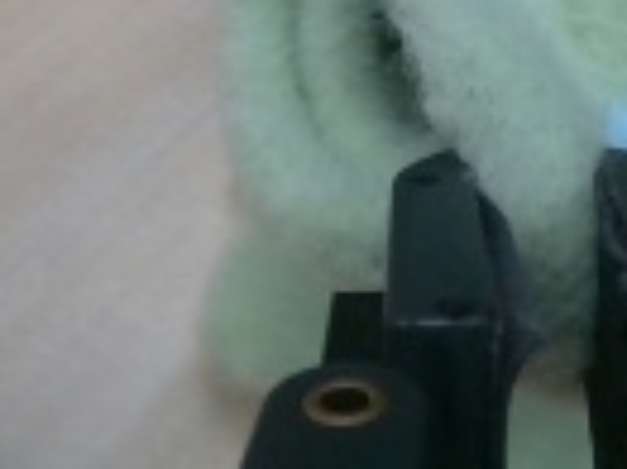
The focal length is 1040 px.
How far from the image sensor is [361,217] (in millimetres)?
119

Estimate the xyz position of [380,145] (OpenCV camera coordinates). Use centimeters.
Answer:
(0.8, -1.0, 11.9)

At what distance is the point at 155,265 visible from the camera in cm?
17.7

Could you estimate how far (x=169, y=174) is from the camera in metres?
0.184

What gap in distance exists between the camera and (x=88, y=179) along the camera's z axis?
182 millimetres

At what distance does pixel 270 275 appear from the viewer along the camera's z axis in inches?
6.76

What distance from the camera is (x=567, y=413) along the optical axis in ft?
0.460

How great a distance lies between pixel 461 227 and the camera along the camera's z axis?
0.292 ft

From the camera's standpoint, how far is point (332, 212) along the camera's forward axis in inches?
4.78

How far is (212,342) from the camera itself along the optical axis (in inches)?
6.78

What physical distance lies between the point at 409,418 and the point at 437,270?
0.018m

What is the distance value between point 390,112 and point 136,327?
0.227 feet

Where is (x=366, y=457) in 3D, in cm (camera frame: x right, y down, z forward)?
(0.3, 1.3, 6.4)

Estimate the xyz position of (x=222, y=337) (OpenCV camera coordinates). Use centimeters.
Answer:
(-1.4, 1.6, 17.3)
